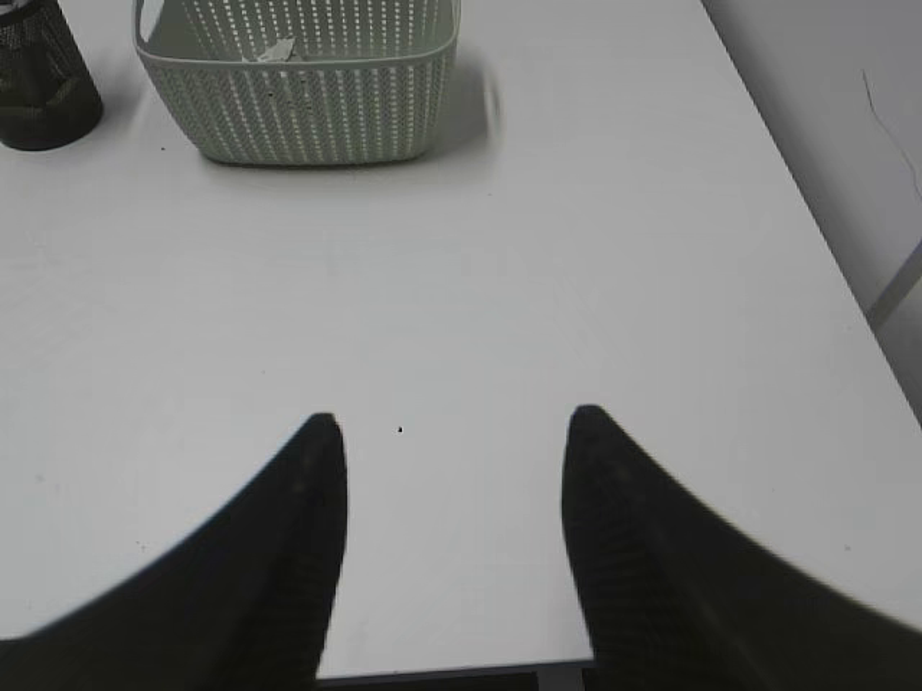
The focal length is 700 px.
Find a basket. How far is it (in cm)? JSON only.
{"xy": [304, 87], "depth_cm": 43.3}
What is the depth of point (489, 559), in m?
0.328
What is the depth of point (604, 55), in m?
0.579
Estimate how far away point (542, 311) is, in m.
0.416
